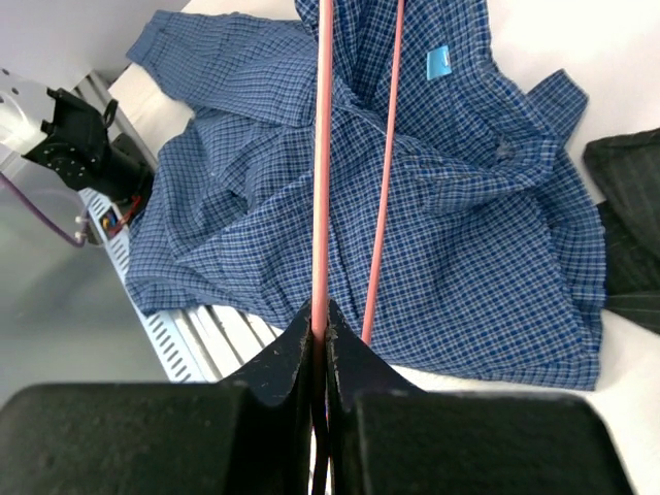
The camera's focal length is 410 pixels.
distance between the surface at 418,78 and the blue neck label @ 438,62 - 0.019 meters.
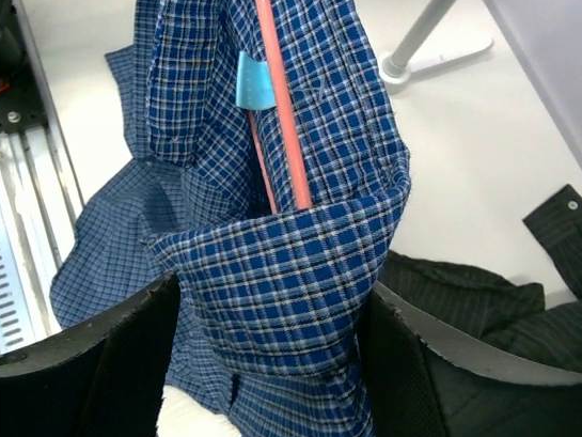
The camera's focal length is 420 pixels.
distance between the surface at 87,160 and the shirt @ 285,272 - 0.483 meters.
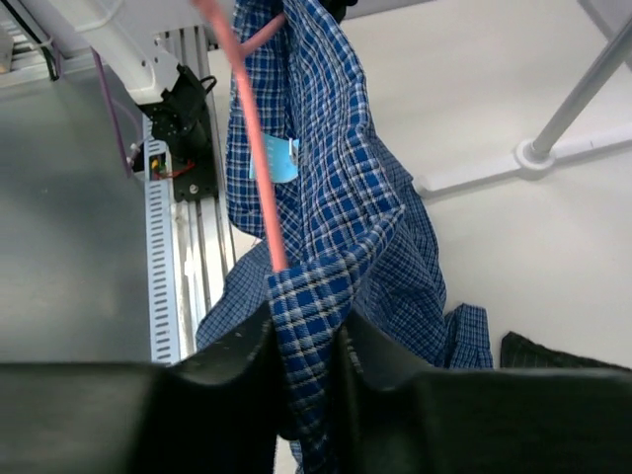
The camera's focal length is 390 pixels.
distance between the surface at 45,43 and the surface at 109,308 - 0.537 meters.
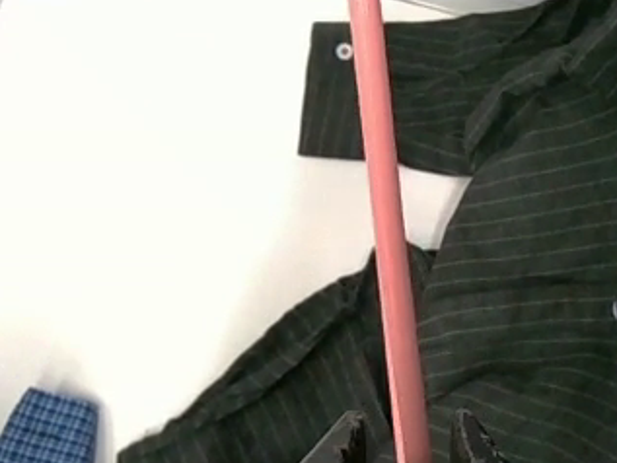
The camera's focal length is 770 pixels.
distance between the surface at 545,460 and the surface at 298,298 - 0.195 meters.
